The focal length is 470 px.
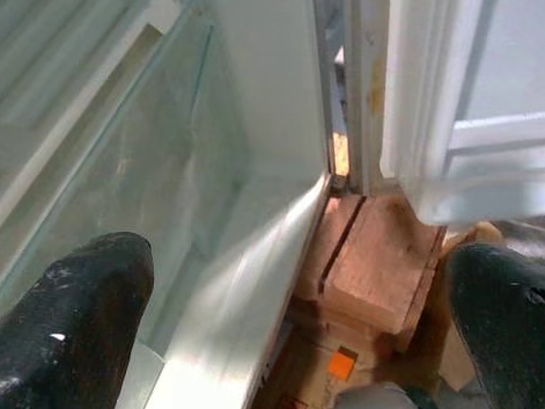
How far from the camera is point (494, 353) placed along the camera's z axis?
83 mm

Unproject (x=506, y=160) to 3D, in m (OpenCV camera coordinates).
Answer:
(0.172, -0.032, 0.349)

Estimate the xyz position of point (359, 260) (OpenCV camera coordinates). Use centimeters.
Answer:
(9.4, 6.0, 50.8)

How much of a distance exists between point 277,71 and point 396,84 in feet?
0.33

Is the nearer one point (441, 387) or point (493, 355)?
point (493, 355)

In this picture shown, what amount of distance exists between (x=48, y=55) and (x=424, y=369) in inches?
20.77

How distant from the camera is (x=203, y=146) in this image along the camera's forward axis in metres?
0.40

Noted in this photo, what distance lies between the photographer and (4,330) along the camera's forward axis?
62mm

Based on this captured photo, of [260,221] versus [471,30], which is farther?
[260,221]

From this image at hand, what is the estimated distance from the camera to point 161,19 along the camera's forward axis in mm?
300

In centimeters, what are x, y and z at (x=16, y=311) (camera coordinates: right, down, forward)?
(-3.6, 1.5, 6.6)

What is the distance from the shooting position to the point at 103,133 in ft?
0.91

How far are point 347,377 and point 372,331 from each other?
9.7 centimetres

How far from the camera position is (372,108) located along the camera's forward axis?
0.42 m

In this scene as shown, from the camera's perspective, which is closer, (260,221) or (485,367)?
(485,367)

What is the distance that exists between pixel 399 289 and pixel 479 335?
417 millimetres

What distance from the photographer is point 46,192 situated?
247mm

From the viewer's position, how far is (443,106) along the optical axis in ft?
1.01

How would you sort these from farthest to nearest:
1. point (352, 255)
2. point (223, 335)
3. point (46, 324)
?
point (352, 255) → point (223, 335) → point (46, 324)

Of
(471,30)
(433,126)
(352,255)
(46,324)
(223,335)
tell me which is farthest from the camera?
(352,255)

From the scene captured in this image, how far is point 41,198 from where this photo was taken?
244 millimetres

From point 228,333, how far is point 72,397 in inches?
14.13

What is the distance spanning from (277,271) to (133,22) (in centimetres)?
24.9
